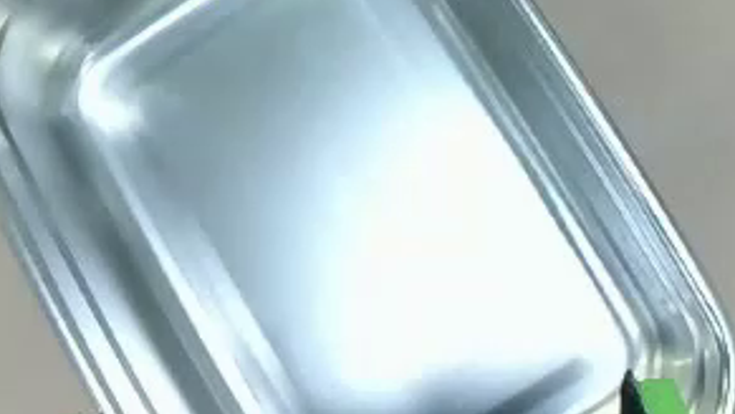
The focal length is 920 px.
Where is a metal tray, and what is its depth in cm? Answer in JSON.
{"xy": [344, 243], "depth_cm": 24.8}
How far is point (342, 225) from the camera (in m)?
0.248
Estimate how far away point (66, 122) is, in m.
0.260
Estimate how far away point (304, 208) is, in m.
0.250
